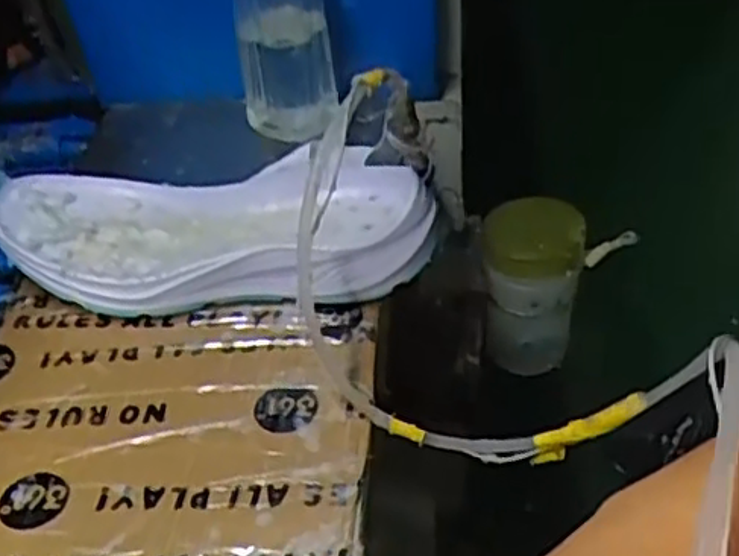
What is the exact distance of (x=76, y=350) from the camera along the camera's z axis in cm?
51.1

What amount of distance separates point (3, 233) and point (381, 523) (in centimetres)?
58.3

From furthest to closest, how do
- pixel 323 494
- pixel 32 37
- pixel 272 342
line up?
pixel 32 37 → pixel 272 342 → pixel 323 494

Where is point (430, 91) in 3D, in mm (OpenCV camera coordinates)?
(54, -163, 769)

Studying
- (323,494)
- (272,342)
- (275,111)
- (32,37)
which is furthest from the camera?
(32,37)

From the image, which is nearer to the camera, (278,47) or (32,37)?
(278,47)

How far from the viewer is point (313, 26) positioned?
2.028ft

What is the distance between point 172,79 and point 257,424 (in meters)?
0.341

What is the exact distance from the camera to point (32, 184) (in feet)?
1.871

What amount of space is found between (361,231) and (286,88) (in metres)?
0.172

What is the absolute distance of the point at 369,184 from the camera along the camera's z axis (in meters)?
0.542

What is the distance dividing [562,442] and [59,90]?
597mm

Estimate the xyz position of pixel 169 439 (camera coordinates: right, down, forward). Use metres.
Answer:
(-0.105, 0.085, 0.457)

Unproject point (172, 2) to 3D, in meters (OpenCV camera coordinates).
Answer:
(-0.140, -0.195, 0.631)

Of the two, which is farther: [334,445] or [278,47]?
[278,47]

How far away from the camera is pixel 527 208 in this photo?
2.072ft

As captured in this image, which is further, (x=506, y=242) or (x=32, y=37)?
(x=32, y=37)

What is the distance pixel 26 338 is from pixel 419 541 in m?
0.593

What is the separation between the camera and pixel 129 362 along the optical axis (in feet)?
1.650

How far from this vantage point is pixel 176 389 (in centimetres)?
48.1

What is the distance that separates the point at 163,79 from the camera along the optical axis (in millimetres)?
697

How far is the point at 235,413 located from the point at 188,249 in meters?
0.124

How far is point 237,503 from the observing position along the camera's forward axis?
425 mm
